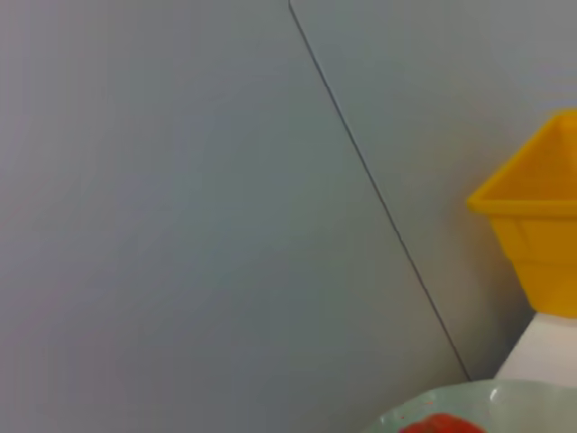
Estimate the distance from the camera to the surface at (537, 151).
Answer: 45.0 cm
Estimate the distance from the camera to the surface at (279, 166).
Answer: 34.4 cm
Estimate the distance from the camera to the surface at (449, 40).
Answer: 45.1 cm
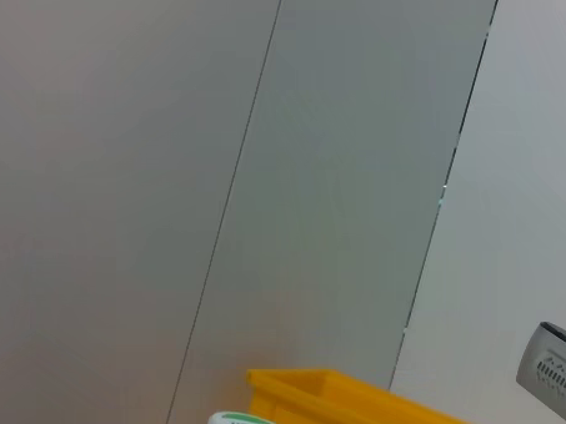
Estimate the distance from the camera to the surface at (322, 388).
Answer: 75.4 cm
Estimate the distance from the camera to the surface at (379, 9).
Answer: 77.6 cm
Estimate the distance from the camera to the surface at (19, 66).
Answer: 46.9 cm
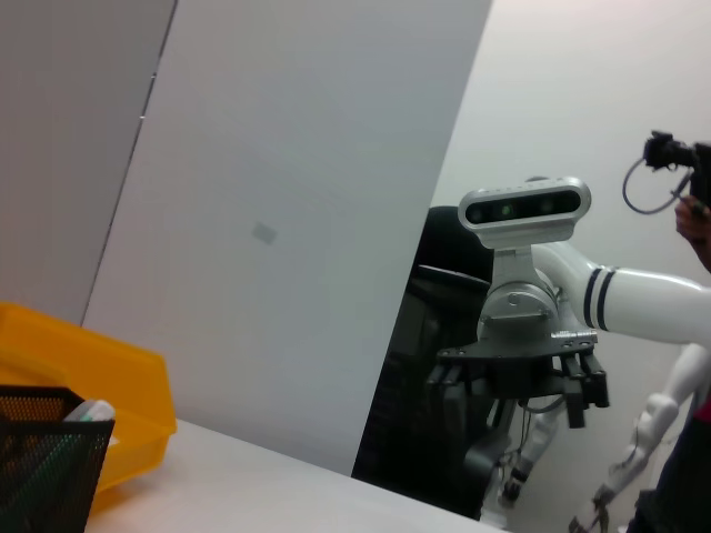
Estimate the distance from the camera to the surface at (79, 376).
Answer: 64.7 cm
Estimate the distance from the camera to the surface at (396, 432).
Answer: 181.0 cm
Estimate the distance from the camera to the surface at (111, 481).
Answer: 53.6 cm
